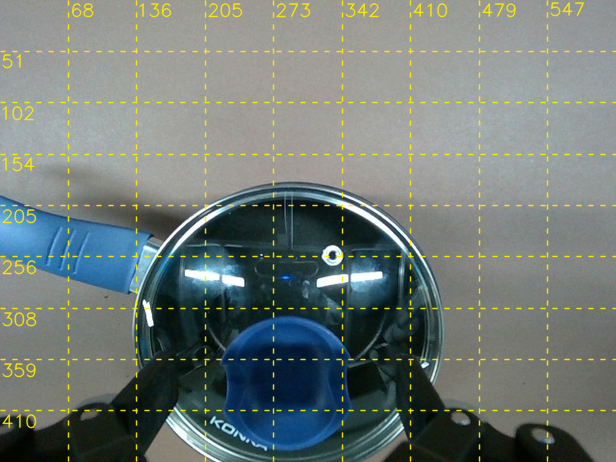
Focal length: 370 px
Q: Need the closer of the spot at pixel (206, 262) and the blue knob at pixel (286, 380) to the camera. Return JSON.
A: {"answer": "blue knob at pixel (286, 380)"}
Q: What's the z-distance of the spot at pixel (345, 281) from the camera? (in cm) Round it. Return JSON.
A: {"answer_cm": 21}
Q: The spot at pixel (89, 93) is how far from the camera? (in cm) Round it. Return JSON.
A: {"answer_cm": 27}
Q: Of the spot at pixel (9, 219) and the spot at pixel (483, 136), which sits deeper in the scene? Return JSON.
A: {"answer": "spot at pixel (483, 136)"}
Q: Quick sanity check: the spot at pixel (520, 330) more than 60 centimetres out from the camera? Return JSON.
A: {"answer": false}
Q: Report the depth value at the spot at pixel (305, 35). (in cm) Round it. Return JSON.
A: {"answer_cm": 26}
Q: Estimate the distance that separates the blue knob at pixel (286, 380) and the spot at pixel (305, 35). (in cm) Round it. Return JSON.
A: {"answer_cm": 23}
